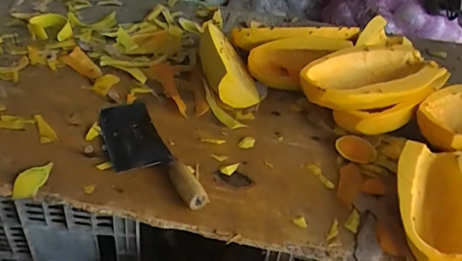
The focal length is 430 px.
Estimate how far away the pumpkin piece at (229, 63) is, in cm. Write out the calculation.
Edges: (208, 23), (254, 105)
Actual span ≈ 16.1 cm
Apparent span = √((254 - 208)² + (105 - 23)²) = 94 px
Depth = focal length × actual span / apparent span = 430 × 16.1 / 94 = 73.6 cm
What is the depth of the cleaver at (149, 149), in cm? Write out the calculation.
Edges: (119, 105), (192, 210)
Actual span ≈ 18.0 cm
Apparent span = √((192 - 119)² + (210 - 105)²) = 128 px
Depth = focal length × actual span / apparent span = 430 × 18.0 / 128 = 60.5 cm
